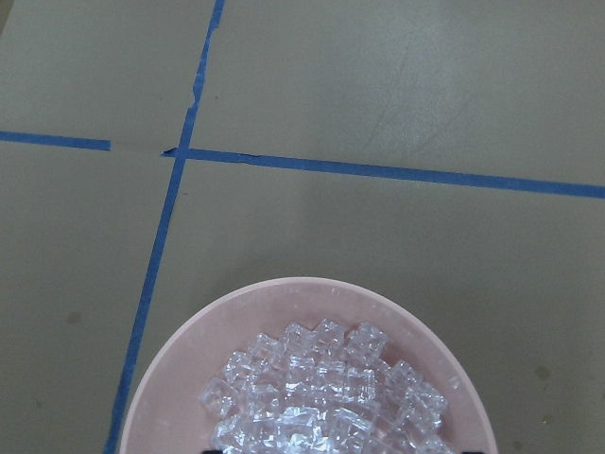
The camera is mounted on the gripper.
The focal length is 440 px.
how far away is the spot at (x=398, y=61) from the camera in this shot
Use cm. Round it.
About 39 centimeters.
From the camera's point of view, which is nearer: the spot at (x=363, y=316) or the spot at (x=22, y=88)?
Should be the spot at (x=363, y=316).
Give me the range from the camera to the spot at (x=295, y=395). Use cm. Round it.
Looks like 29 centimeters.
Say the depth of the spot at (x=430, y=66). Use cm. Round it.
I'd estimate 39 centimeters.
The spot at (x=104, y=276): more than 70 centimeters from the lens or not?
no
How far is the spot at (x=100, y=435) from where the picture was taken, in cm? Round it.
Estimated at 34 centimeters.
